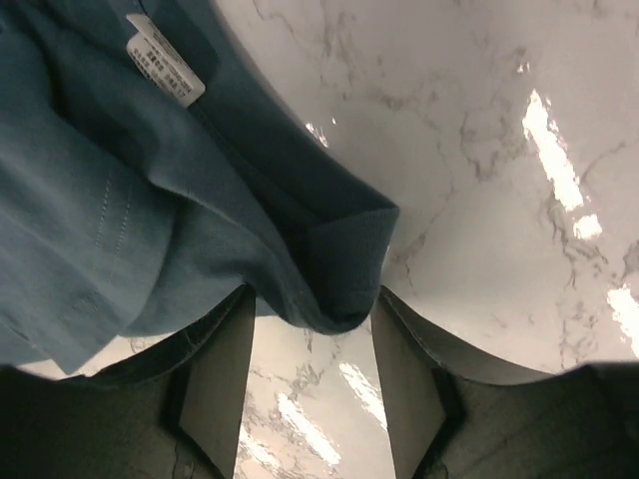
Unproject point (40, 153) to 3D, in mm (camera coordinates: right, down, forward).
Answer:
(-94, -30, 131)

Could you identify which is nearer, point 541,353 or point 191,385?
point 191,385

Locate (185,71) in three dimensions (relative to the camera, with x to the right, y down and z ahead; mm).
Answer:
(-41, -52, 120)

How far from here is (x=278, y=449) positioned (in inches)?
9.16

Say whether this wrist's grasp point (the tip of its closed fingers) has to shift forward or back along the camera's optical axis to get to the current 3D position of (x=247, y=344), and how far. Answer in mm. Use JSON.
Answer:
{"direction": "back", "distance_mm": 21}

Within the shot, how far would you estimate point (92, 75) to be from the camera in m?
0.126

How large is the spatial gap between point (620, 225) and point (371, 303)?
80 millimetres

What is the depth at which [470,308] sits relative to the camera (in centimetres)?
14.2

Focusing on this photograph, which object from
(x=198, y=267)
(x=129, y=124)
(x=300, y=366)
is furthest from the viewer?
(x=300, y=366)

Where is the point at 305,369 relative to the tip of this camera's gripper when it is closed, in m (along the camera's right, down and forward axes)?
(-0.004, 0.041, 0.038)

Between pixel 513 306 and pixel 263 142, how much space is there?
103 millimetres

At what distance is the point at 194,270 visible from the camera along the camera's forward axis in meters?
0.157

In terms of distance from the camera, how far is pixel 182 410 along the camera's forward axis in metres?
0.068

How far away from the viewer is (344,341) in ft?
0.556

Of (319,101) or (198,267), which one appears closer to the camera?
(319,101)

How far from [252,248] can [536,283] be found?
3.90 inches

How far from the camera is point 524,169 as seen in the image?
112 millimetres

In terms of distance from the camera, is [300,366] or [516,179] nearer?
[516,179]

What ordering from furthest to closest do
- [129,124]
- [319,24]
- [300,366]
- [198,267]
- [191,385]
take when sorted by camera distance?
[300,366], [198,267], [129,124], [319,24], [191,385]

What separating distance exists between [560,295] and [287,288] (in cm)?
9.3

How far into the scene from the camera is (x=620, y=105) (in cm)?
9.8

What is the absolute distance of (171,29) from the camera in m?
0.118

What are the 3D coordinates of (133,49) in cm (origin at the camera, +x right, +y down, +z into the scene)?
(-5.7, -5.9, 11.9)

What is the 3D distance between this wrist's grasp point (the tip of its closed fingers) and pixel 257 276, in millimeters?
23

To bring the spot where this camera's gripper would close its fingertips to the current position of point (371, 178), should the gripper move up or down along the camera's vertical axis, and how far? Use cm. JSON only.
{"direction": "up", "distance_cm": 4.1}

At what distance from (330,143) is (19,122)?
10.3 centimetres

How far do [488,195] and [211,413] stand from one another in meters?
0.098
